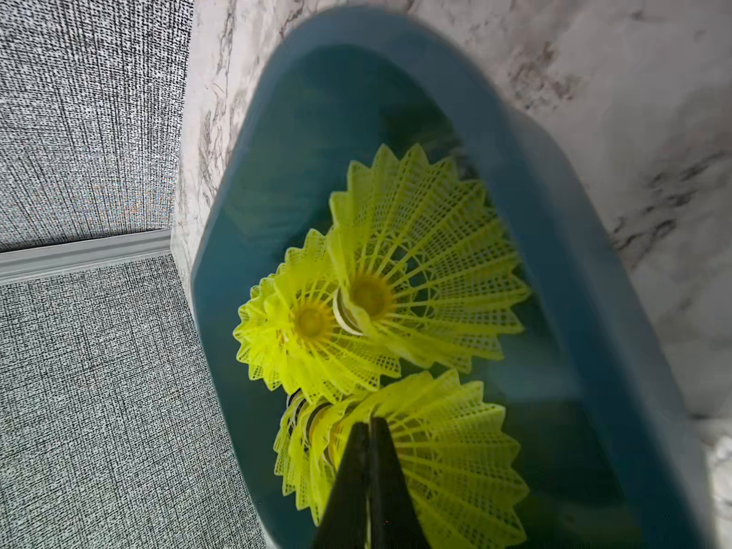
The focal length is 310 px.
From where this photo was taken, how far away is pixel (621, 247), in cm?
8.3
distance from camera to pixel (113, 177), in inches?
19.1
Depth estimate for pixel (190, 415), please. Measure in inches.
24.6
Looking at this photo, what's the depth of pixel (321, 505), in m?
0.139
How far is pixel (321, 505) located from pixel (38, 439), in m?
0.650
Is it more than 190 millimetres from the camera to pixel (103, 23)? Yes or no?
yes
